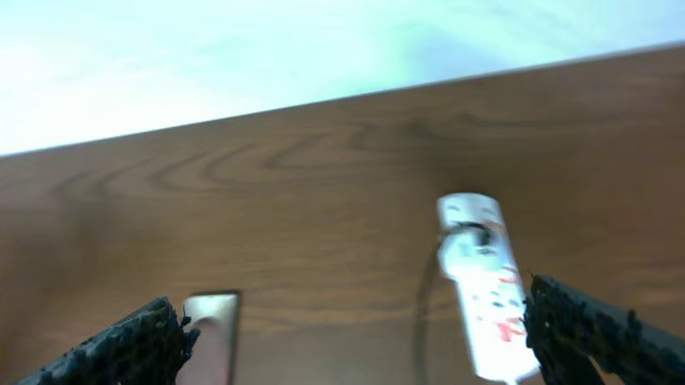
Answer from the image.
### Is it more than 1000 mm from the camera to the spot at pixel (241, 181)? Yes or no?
No

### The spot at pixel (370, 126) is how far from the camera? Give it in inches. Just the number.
21.0

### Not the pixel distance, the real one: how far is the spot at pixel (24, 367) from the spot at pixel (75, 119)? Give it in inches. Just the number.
14.9

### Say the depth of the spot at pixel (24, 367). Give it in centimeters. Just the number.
47.7

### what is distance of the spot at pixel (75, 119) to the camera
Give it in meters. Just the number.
0.576

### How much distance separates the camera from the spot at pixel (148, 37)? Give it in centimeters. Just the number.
44.3

